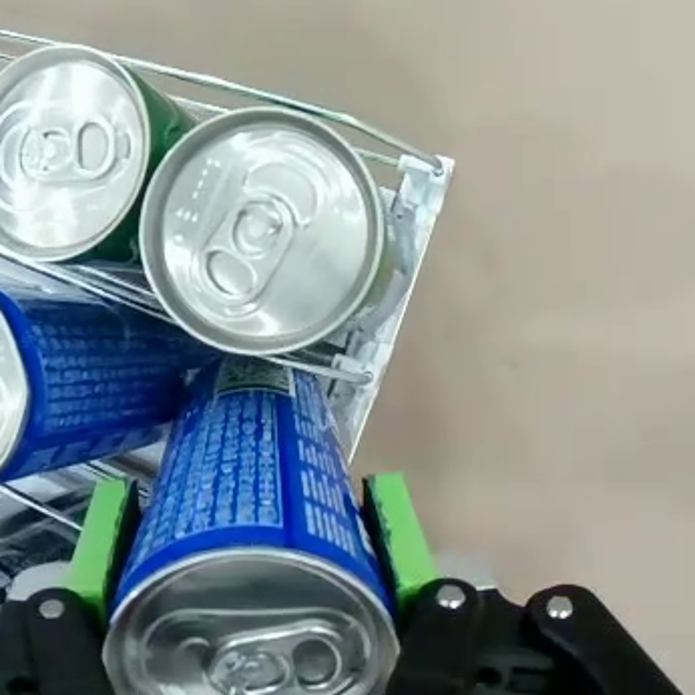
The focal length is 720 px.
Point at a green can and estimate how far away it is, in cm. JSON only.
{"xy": [71, 135], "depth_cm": 16.4}
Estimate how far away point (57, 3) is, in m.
0.324
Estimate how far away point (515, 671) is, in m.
0.097
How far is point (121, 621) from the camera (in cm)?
10.1
